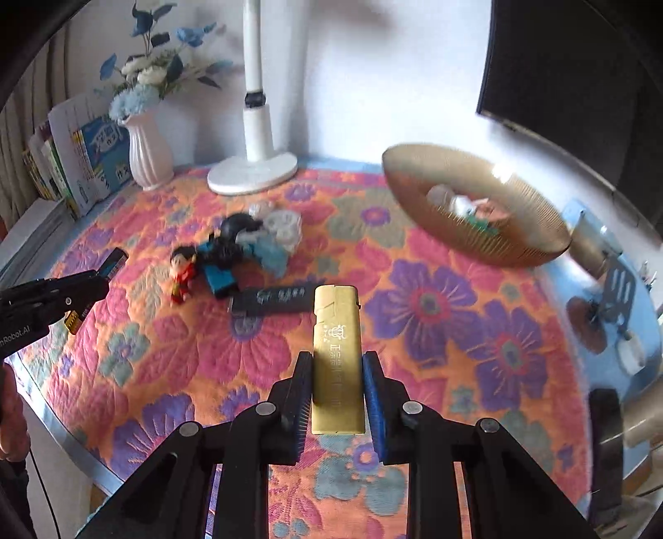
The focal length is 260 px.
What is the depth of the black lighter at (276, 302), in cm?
22.3
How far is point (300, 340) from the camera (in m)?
0.196
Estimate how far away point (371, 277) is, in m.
0.241
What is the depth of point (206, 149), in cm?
45.9
